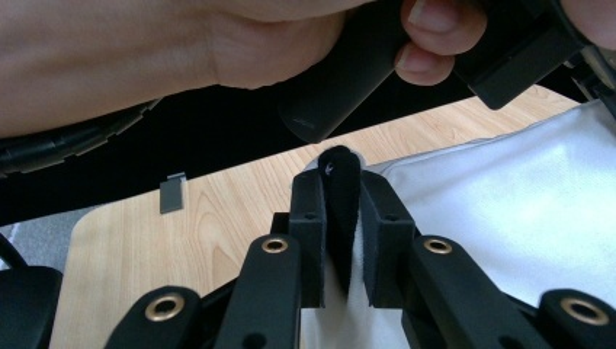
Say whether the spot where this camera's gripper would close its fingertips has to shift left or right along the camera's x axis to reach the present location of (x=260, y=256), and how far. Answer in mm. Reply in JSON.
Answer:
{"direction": "left", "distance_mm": 21}

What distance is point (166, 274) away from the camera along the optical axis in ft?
0.828

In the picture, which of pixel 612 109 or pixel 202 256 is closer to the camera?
pixel 612 109

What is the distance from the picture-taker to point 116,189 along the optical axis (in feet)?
3.721

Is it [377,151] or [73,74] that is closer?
[73,74]

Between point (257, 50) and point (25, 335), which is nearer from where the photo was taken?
point (257, 50)

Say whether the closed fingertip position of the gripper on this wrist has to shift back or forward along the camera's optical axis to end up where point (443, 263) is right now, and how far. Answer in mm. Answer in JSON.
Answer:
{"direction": "back", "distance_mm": 33}

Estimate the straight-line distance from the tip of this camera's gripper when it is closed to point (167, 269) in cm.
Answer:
20.0

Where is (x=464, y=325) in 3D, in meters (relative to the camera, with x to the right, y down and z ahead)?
(0.031, 0.029, 0.061)

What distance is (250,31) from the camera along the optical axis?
0.209 feet

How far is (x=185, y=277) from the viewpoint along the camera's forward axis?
249mm

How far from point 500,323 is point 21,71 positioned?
0.362 ft

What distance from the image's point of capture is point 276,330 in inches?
2.37

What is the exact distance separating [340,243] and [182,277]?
18.5 centimetres

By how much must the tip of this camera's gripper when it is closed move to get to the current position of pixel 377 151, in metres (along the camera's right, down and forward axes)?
(0.070, -0.034, 0.242)

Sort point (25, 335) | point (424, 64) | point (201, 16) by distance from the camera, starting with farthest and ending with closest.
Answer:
point (25, 335) → point (424, 64) → point (201, 16)

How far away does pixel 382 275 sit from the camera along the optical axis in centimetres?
9.6

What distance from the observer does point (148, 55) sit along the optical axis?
0.216ft

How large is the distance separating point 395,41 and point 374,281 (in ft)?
0.230

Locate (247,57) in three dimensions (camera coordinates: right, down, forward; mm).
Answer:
(-13, -25, 68)

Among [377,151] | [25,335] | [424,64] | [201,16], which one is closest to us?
[201,16]

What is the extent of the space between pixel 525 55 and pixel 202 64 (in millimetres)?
84

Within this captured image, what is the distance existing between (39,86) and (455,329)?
0.101 meters

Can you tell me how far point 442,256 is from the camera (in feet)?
0.271

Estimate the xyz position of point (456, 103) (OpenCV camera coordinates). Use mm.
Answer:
(202, -96, 423)

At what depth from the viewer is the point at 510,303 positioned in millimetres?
66

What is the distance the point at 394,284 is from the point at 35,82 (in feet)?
0.342
